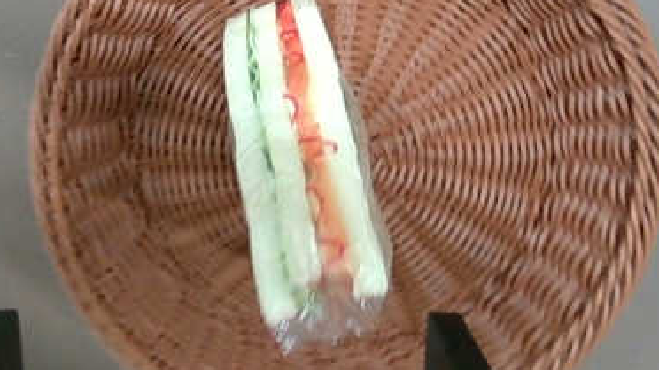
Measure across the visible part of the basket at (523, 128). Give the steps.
Physical span ≈ 29.1 cm
Edges: (60, 274), (636, 12)
Span in pixels = √((636 − 60)² + (274 − 12)²) = 633 px
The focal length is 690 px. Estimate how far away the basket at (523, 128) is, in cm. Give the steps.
Distance = focal length × physical span ÷ span in pixels = 690 × 29.1 ÷ 633 = 31.7 cm
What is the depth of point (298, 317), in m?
0.248
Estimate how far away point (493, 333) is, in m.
0.349
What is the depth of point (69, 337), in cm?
39.8
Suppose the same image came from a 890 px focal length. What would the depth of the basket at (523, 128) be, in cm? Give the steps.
Distance = focal length × physical span ÷ span in pixels = 890 × 29.1 ÷ 633 = 40.9 cm
